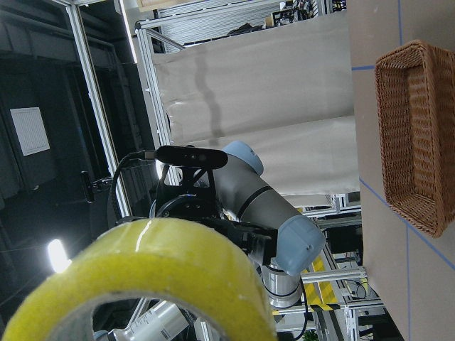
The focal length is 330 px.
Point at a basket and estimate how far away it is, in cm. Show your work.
Position in the image: (416, 74)
Endpoints: (415, 40), (415, 226)
Apparent span = 226 − 40 = 186 px
True span ≈ 34.6 cm
Depth = focal length × true span ÷ apparent span = 330 × 34.6 ÷ 186 = 61.4 cm
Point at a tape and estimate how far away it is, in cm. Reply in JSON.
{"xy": [178, 261], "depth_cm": 11.2}
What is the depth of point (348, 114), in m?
1.694
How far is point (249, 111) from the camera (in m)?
1.759
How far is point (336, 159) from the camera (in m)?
1.737
